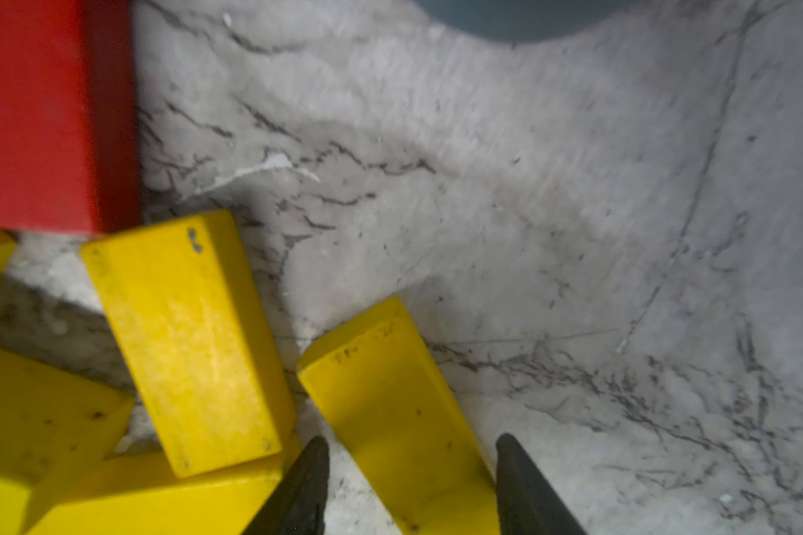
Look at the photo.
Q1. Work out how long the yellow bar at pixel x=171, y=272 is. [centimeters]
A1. Looks like 5.9 centimeters.

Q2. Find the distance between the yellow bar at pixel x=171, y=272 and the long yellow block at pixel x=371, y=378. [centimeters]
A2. About 5.2 centimeters.

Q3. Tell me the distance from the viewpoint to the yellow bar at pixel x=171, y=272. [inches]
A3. About 3.0 inches.

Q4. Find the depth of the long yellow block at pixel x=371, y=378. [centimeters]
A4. The depth is 8.8 centimeters.

